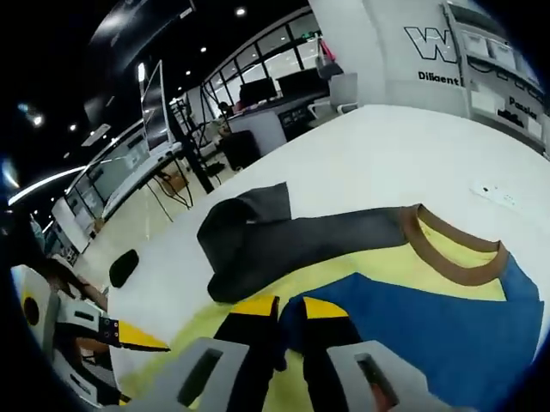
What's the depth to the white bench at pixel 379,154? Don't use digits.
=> thirty centimetres
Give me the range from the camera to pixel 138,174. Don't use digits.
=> thirty-five centimetres
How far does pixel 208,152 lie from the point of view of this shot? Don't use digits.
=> three hundred sixty-two centimetres
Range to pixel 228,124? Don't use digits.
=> two hundred twenty-seven centimetres
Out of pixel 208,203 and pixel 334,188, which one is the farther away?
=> pixel 208,203
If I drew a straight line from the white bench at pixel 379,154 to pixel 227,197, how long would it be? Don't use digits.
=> thirty centimetres
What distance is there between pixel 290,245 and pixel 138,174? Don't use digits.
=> forty-five centimetres
